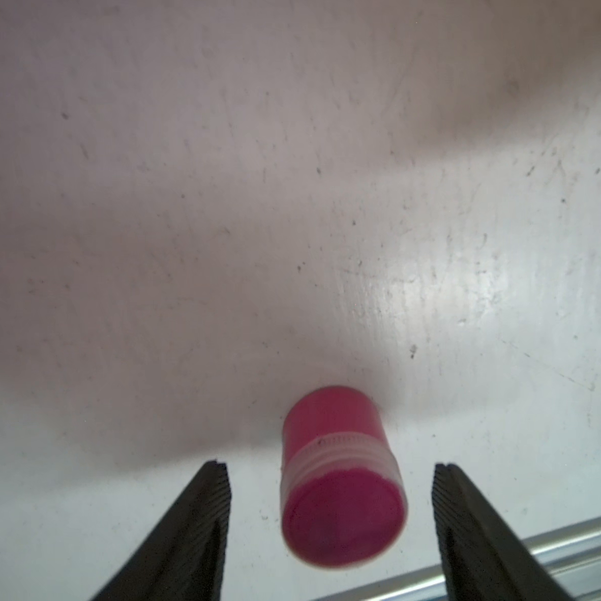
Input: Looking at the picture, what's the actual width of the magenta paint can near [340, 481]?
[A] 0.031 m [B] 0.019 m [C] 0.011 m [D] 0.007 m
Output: [A] 0.031 m
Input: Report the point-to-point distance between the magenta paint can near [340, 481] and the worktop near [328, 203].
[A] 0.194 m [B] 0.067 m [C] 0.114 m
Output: [B] 0.067 m
